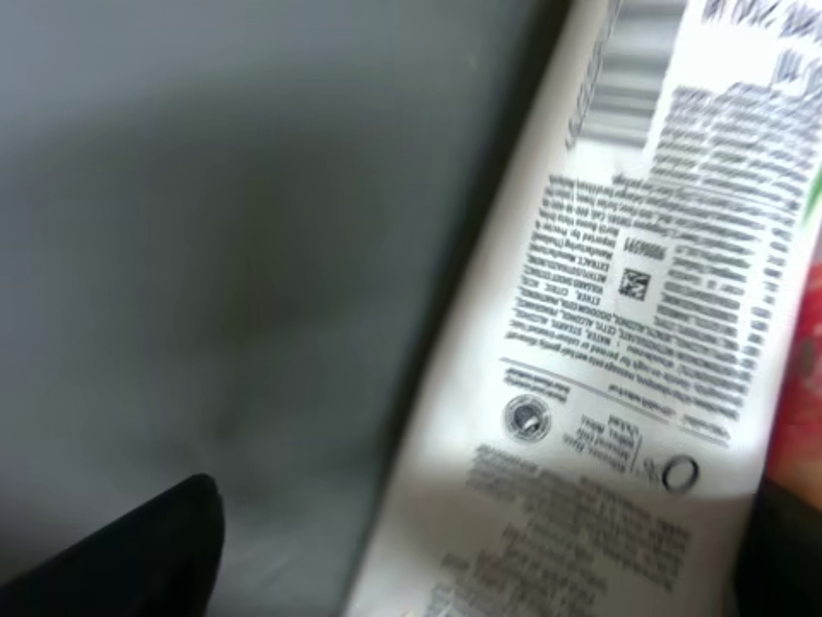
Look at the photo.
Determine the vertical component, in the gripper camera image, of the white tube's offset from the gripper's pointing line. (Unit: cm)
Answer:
1.0 cm up.
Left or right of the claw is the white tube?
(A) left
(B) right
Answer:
B
